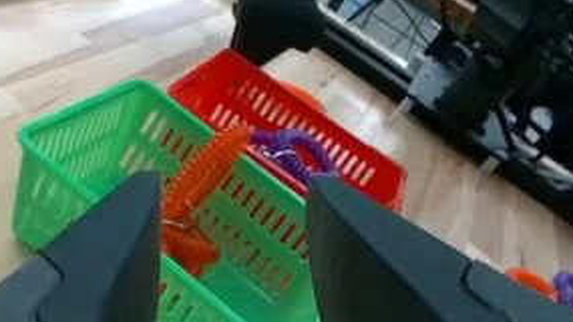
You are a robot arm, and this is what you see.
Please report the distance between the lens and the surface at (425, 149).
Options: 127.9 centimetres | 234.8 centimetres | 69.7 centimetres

69.7 centimetres

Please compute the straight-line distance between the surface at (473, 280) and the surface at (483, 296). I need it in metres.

0.004 metres

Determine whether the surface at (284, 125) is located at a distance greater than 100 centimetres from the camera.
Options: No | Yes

No

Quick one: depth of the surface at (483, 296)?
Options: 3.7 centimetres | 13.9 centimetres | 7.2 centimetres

7.2 centimetres

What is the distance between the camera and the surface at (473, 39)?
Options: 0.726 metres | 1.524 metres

0.726 metres

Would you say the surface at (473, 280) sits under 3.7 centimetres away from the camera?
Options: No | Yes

No

